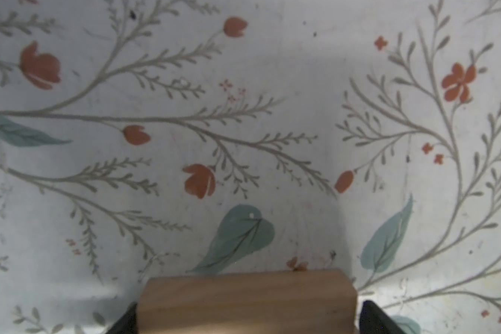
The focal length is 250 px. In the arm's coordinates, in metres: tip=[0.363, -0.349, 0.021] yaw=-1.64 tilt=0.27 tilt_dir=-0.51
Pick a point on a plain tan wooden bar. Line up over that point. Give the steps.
Plain tan wooden bar: pixel (247, 317)
Spot straight below the gripper: (251, 318)
Error right in the image ≈ -0.002 m
Error up in the image ≈ 0.007 m
Image right, in the arm's axes = (cos(yaw), sin(yaw)) = (cos(-1.64), sin(-1.64)) = (-0.069, -0.998)
Image up, in the arm's axes = (-sin(yaw), cos(yaw)) = (0.998, -0.069)
Move = error right × image right + error up × image up = -0.002 × (-0.069, -0.998) + 0.007 × (0.998, -0.069) = (0.007, 0.002) m
Goal = tip + move = (0.363, -0.349) + (0.007, 0.002) = (0.370, -0.347) m
Distance to move = √(0.007² + 0.002²) = 0.007 m
Lined up already (within 0.02 m)? 0.007 < 0.02, so yes
